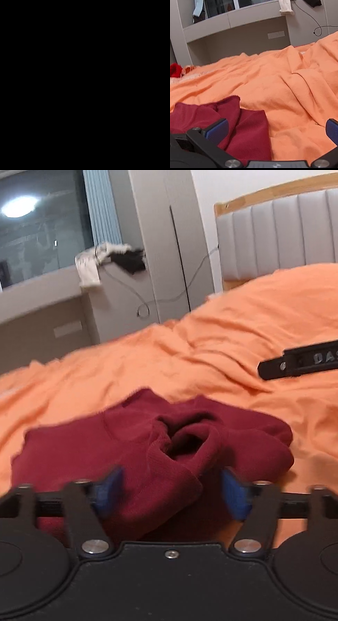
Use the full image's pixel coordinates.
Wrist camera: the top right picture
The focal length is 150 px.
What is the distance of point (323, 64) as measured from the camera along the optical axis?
0.351 metres

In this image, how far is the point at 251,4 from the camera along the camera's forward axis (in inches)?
93.57

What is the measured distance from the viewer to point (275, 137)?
24.5cm

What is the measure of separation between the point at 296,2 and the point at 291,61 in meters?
1.351

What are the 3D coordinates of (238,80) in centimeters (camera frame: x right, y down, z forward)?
(-5.4, -1.3, 51.4)

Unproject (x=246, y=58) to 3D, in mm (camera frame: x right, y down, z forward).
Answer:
(-63, -206, 1228)

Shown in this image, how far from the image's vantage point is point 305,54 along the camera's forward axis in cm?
57.9

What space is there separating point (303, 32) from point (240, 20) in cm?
76.6

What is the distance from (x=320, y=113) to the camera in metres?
0.264

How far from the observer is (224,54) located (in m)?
2.459

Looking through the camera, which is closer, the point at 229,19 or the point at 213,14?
the point at 229,19

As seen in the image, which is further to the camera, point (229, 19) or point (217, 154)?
point (229, 19)

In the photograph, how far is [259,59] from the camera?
629 mm

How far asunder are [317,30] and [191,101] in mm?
1582

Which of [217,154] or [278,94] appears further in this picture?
[278,94]

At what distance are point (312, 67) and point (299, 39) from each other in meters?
1.385

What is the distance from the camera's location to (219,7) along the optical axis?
7.884 feet
